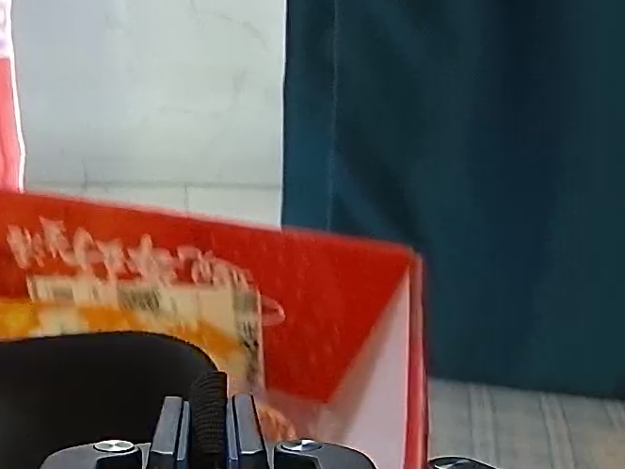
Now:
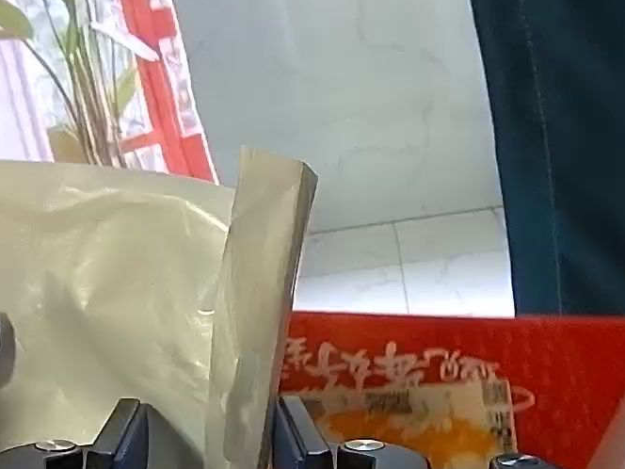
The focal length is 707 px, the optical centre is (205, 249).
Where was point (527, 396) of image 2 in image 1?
[277, 310]
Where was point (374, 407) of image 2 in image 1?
[124, 303]
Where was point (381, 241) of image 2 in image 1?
[171, 202]
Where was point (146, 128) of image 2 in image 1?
out of view
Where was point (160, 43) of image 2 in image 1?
out of view
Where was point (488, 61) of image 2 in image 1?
out of view
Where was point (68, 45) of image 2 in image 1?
out of view
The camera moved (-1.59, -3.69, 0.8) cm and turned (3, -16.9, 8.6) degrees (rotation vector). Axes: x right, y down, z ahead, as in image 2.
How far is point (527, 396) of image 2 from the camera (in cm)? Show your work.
In image 1: (277, 310)
Lens distortion: too large to triangulate
Depth by eye ≈ 31.0 cm
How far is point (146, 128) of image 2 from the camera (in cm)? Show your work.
In image 1: out of view, so can't triangulate
Depth by eye ≈ 94.9 cm
